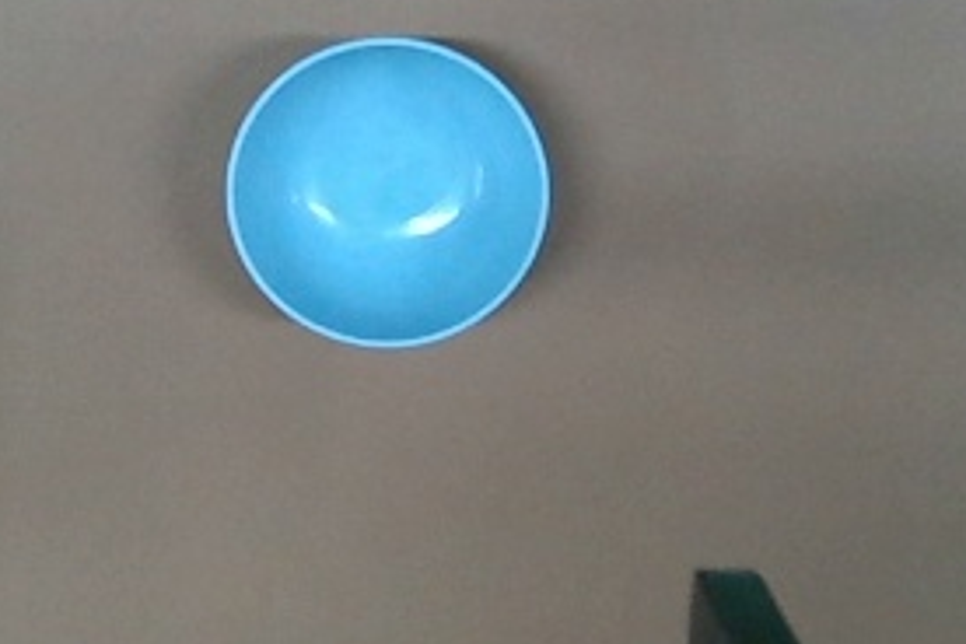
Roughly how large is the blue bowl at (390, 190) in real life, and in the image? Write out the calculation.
Real size ≈ 14.2 cm
Edges: (225, 194), (551, 194)
Size in the image = 551 − 225 = 326 px
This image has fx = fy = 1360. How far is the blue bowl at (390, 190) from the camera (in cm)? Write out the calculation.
Depth = focal length × real size / size in the image = 1360 × 14.2 / 326 = 59.2 cm
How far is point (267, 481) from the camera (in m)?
0.66
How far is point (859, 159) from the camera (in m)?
0.62
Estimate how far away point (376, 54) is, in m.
0.60
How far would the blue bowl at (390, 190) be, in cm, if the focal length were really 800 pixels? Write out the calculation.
Depth = focal length × real size / size in the image = 800 × 14.2 / 326 = 34.8 cm
